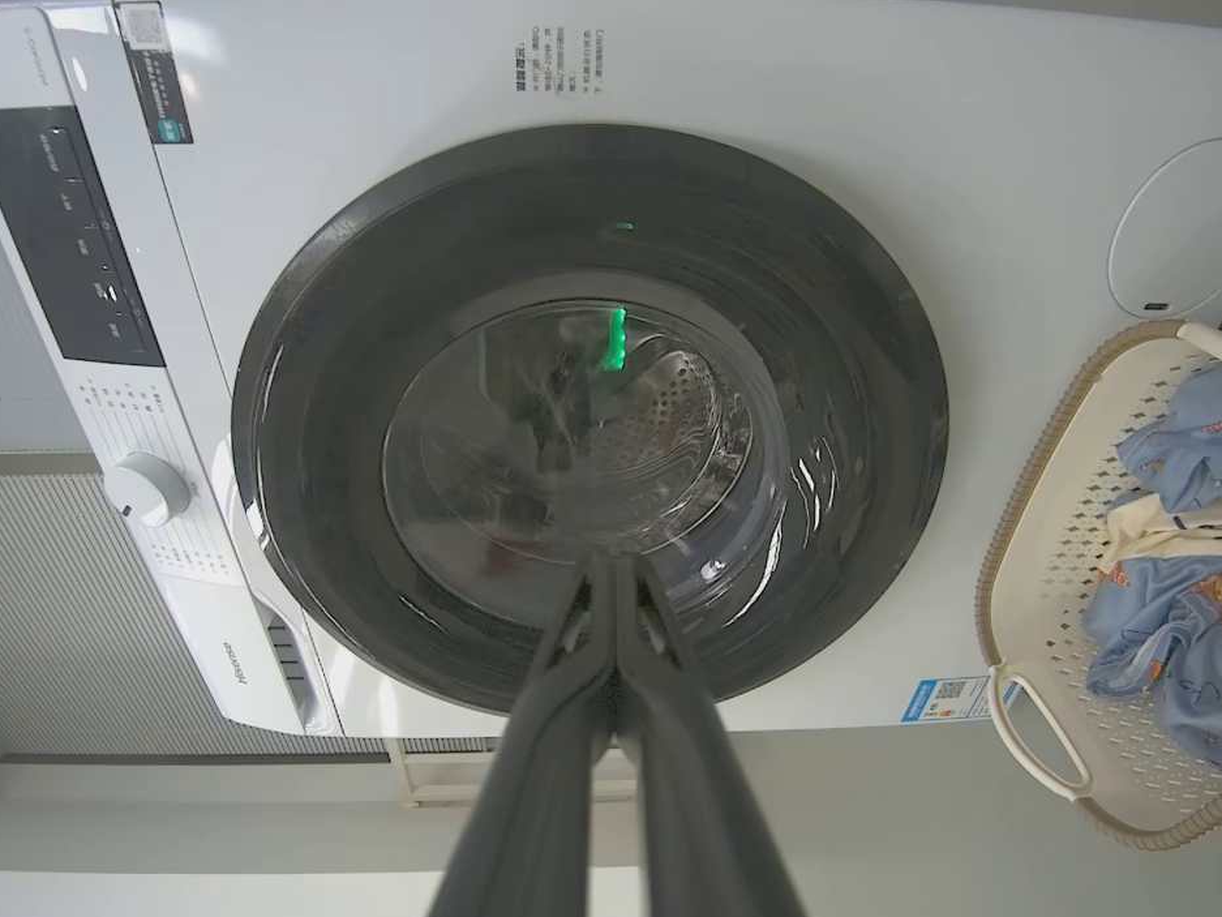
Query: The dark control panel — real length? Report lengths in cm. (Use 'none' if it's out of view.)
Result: 14.6 centimeters
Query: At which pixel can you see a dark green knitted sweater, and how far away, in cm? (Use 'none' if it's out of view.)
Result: none
